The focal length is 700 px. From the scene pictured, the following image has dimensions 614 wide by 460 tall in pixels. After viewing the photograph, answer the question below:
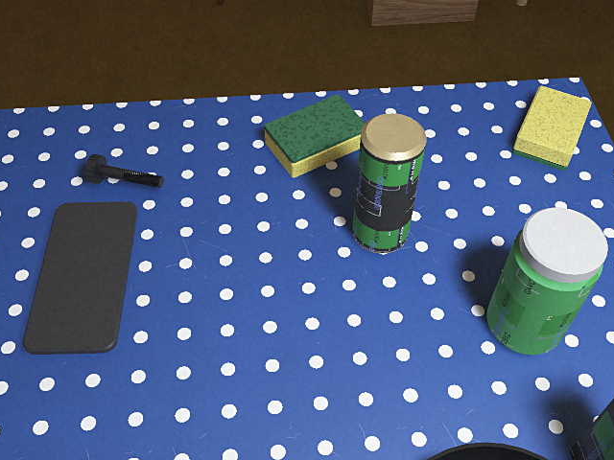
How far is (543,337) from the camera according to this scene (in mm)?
561

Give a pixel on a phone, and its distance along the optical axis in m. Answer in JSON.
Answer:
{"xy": [82, 280], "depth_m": 0.628}

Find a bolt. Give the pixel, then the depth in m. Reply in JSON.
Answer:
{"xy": [103, 171], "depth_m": 0.693}

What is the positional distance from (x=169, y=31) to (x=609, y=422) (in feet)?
5.260

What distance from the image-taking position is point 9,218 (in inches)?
26.80

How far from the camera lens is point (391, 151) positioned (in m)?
0.550

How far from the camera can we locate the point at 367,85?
170.2 cm

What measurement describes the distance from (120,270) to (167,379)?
0.116 metres

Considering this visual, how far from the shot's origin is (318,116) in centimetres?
72.6

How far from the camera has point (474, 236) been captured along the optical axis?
2.190ft

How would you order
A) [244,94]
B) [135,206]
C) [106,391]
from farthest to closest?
1. [244,94]
2. [135,206]
3. [106,391]

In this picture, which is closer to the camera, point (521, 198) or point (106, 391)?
point (106, 391)

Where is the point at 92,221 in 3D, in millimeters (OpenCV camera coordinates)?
(-202, -8, 667)

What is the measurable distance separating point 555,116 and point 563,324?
0.884ft

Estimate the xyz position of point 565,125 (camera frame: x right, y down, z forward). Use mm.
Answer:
(267, -108, 721)

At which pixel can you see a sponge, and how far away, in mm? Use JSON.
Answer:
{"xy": [552, 127], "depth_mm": 718}

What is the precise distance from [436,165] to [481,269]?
133 mm

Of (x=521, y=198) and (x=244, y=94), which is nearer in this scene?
(x=521, y=198)

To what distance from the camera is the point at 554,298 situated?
0.515 m

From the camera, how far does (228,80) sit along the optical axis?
5.620 feet
